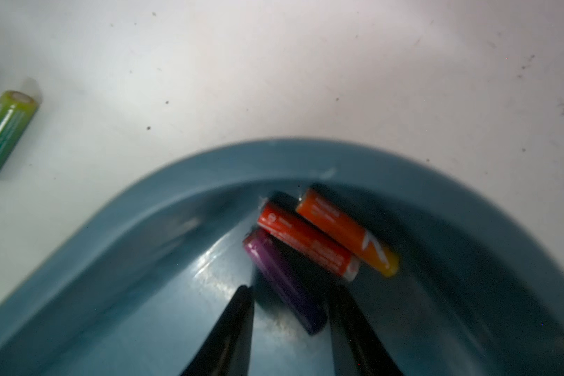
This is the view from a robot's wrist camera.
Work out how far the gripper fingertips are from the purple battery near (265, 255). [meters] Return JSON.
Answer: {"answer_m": 0.018}
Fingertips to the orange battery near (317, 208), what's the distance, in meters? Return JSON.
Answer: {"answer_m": 0.037}
